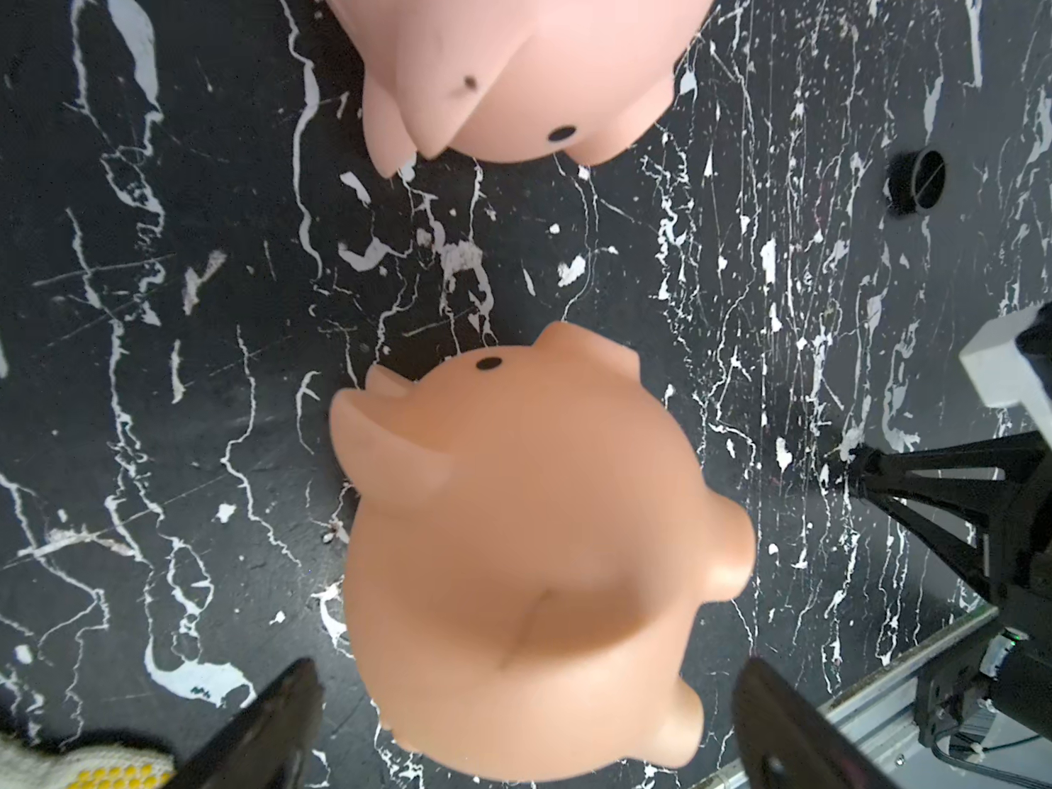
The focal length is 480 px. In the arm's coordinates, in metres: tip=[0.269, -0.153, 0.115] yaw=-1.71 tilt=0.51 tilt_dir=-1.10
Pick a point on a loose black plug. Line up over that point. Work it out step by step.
Loose black plug: at (917, 179)
Going straight down, the gripper lands at: (526, 676)
Gap right in the image ≈ 0.280 m
Gap up in the image ≈ 0.140 m
Image right, in the arm's axes = (cos(yaw), sin(yaw)) = (cos(-1.71), sin(-1.71)) = (-0.139, -0.990)
Image up, in the arm's axes = (-sin(yaw), cos(yaw)) = (0.990, -0.139)
Move = gap right × image right + gap up × image up = 0.280 × (-0.139, -0.990) + 0.140 × (0.990, -0.139) = (0.100, -0.297) m
Target = tip + move = (0.269, -0.153) + (0.100, -0.297) = (0.369, -0.450) m
Distance to move = √(0.100² + (-0.297)²) = 0.313 m
Lined up to begin with (within 0.02 m)? 0.313 ≥ 0.02, so no
